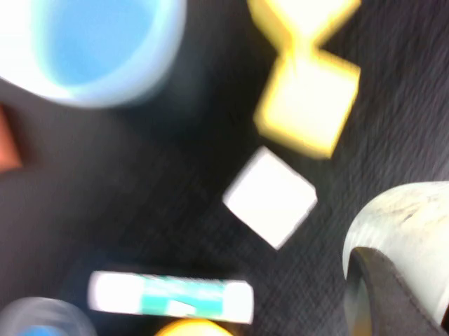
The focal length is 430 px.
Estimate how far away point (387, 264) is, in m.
0.10
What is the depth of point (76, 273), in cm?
24.9
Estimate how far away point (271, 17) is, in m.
0.23
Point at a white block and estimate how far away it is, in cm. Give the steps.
Location: (270, 197)
Opposite edges: (247, 224), (293, 170)
Apparent size = sqrt((293 - 247)^2 + (224 - 170)^2) = 71 px
Physical size: about 3.9 cm
Distance from the camera = focal length * physical size / apparent size = 430 * 3.9 / 71 = 23.6 cm
